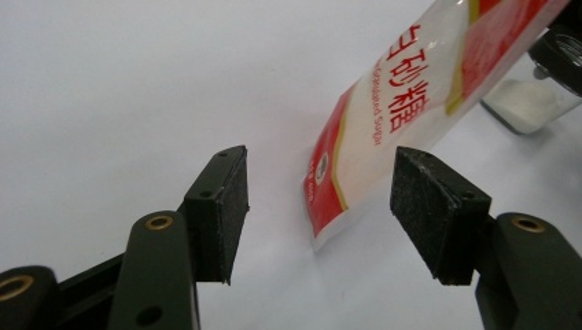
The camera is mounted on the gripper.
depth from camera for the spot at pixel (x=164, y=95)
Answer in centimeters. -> 22.9 centimeters.
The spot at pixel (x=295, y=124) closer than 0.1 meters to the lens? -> No.
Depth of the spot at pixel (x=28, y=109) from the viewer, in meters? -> 0.196 meters.
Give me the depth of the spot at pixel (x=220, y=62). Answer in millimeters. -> 262 millimeters.
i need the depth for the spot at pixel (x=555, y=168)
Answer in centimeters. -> 33.0 centimeters.
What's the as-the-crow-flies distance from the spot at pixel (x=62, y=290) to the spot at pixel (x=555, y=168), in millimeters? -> 436 millimeters.
